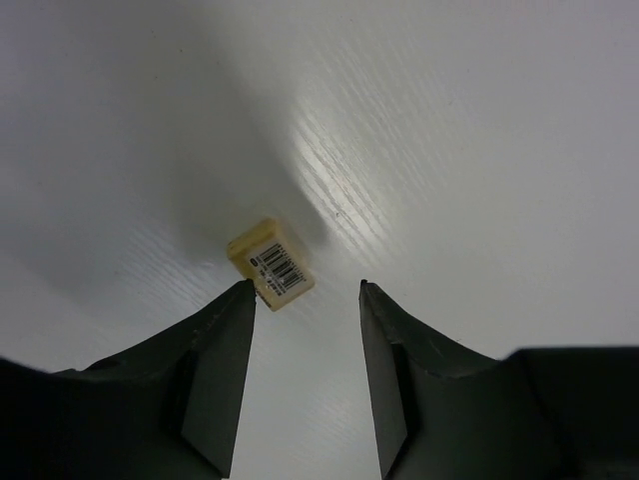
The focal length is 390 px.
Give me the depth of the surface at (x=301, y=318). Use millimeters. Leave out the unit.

183

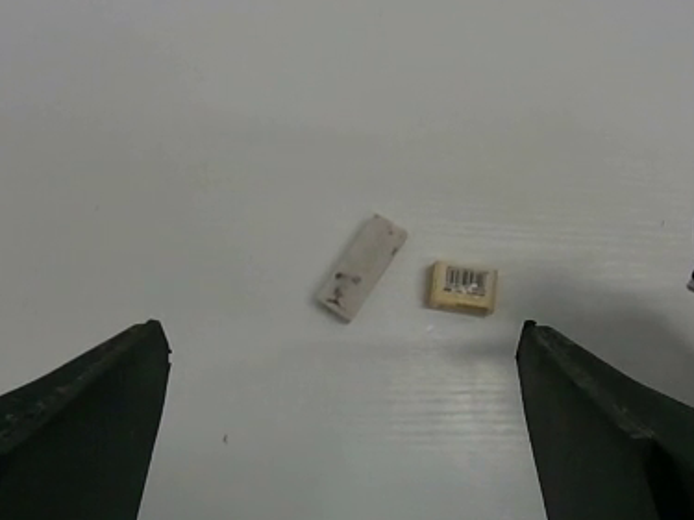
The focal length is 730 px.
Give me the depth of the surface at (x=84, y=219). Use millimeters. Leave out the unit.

370

